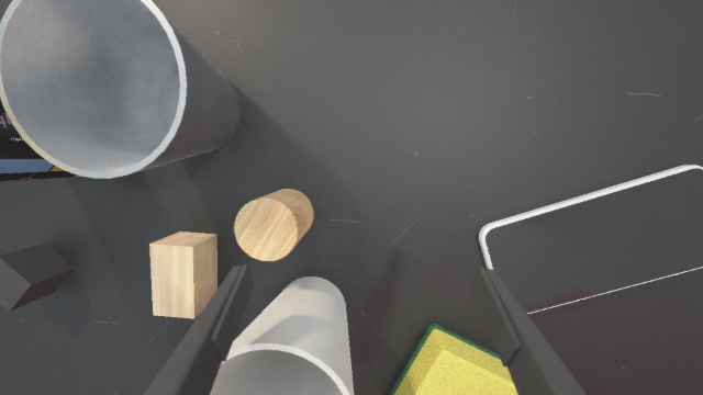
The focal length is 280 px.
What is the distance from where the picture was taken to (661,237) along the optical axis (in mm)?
195

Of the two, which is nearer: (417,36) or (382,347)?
(417,36)

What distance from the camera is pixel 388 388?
233 mm

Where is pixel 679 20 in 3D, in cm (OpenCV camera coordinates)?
(21.4, -11.6, 18.3)

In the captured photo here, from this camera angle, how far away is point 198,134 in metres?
0.15

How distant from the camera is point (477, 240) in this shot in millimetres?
211

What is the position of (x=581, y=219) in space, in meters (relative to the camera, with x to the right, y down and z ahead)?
(0.162, 0.016, 0.197)

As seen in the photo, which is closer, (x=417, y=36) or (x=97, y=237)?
(x=417, y=36)

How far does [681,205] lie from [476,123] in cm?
15.0

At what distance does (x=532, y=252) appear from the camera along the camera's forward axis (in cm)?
20.2

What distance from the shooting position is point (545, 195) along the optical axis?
0.20 meters

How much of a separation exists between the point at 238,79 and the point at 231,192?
0.274ft

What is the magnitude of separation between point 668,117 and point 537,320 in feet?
0.56

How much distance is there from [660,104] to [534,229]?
4.67 inches

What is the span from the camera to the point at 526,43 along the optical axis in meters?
0.19

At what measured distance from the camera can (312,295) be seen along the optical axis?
0.18m
